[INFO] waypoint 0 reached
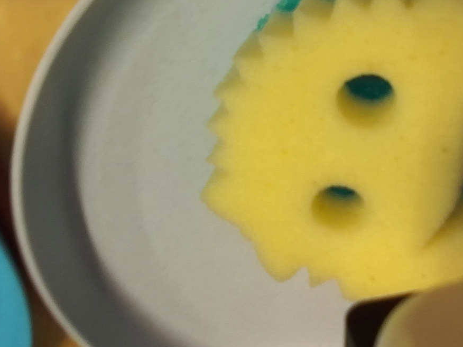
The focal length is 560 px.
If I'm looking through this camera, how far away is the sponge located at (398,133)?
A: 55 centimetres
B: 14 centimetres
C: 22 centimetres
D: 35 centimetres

B: 14 centimetres

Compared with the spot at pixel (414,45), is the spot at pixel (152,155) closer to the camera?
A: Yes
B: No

B: No

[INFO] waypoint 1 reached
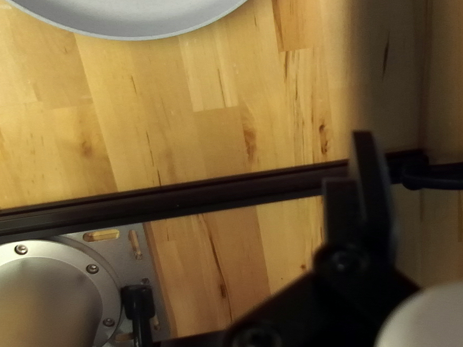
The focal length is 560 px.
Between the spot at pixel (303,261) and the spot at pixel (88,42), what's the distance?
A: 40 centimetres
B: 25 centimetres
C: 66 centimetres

B: 25 centimetres

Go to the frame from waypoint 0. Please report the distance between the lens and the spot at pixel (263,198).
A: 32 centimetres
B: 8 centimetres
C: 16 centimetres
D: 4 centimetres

C: 16 centimetres

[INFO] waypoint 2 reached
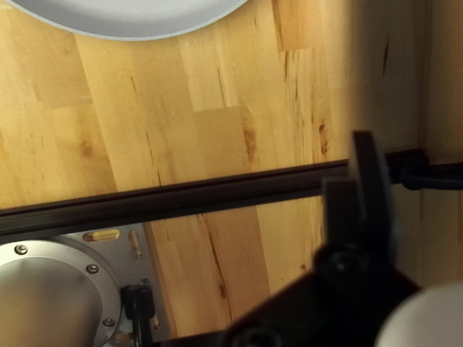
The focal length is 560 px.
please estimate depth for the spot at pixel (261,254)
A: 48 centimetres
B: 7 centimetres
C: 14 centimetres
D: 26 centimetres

A: 48 centimetres

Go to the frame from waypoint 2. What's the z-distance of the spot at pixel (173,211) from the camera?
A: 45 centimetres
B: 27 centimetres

A: 45 centimetres

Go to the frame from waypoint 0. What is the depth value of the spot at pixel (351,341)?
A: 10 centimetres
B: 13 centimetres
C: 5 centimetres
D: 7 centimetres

A: 10 centimetres

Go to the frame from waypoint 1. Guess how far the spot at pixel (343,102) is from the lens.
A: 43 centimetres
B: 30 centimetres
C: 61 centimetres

A: 43 centimetres

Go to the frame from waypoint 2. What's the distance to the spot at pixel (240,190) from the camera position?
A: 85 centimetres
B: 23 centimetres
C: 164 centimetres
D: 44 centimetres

D: 44 centimetres

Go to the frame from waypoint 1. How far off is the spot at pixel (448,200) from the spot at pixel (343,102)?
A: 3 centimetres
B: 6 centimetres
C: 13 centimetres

C: 13 centimetres

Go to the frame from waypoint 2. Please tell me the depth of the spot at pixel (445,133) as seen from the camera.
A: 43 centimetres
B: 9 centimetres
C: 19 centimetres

A: 43 centimetres

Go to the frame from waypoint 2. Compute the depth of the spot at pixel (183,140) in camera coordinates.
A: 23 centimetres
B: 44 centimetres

B: 44 centimetres

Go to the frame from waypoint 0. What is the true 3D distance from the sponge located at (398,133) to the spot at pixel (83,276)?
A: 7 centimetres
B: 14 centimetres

B: 14 centimetres

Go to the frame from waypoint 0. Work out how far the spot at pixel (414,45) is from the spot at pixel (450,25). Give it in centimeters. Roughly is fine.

1 centimetre.

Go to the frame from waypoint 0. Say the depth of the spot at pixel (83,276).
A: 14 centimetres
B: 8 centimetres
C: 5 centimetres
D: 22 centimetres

D: 22 centimetres

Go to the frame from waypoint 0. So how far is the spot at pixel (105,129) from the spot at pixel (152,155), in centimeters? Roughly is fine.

2 centimetres.

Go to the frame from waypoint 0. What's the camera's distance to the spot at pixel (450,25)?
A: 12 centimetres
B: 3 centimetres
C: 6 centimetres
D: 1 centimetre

A: 12 centimetres

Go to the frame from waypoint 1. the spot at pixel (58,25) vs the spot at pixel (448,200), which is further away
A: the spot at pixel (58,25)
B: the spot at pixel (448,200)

B: the spot at pixel (448,200)

